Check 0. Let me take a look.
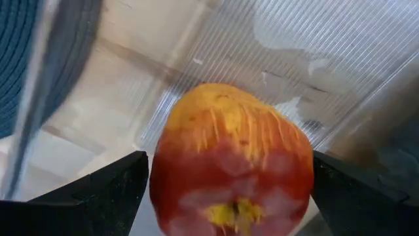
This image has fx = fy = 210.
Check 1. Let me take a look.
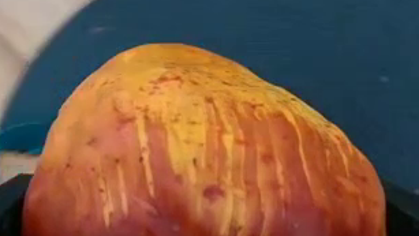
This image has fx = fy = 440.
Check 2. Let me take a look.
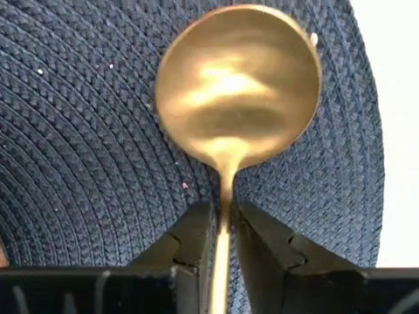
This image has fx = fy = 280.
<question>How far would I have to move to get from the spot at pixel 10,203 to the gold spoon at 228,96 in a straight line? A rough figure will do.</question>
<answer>10 centimeters</answer>
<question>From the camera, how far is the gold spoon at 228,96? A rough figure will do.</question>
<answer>10 centimeters</answer>
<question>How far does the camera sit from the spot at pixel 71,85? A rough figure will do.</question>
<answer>10 centimeters</answer>
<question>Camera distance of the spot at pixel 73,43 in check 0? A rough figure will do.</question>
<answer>14 centimeters</answer>
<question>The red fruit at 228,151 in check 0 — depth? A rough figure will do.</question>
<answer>8 centimeters</answer>
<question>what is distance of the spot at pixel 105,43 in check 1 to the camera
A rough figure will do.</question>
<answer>29 centimeters</answer>
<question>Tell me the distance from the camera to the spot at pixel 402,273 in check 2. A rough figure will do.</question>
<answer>4 centimeters</answer>
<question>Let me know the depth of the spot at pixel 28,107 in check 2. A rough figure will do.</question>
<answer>11 centimeters</answer>
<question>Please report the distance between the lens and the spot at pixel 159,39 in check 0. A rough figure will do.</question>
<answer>14 centimeters</answer>
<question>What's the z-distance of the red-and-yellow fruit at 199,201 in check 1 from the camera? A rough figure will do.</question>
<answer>7 centimeters</answer>
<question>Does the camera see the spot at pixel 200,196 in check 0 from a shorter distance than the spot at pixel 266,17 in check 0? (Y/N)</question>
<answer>Y</answer>
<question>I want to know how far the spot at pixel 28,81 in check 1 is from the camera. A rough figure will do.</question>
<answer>30 centimeters</answer>
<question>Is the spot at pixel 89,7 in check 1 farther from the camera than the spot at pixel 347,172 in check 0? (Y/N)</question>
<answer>Y</answer>
